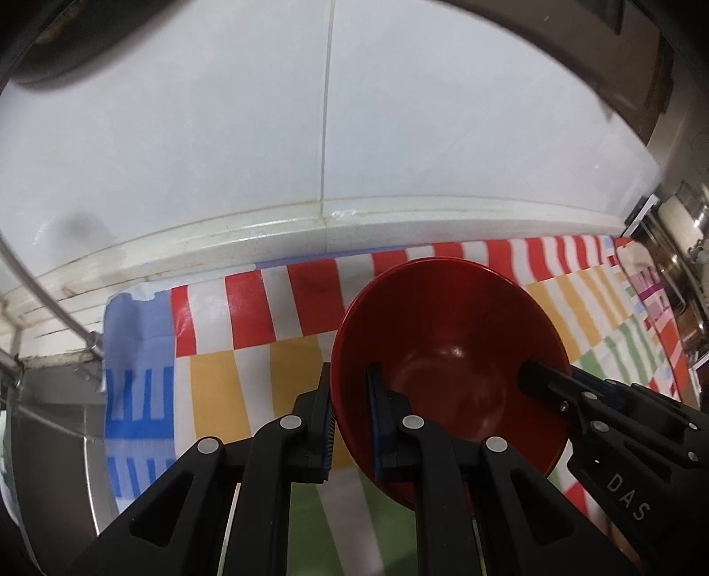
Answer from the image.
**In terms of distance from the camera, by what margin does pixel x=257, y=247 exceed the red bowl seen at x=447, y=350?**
It's 68 millimetres farther away.

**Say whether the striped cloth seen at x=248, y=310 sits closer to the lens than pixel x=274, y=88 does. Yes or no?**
No.

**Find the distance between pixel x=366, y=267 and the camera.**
I'd say 223 millimetres.

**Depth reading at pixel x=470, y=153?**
It's about 197 millimetres away.

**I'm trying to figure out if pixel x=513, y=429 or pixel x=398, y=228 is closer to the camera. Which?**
The closer one is pixel x=513, y=429.

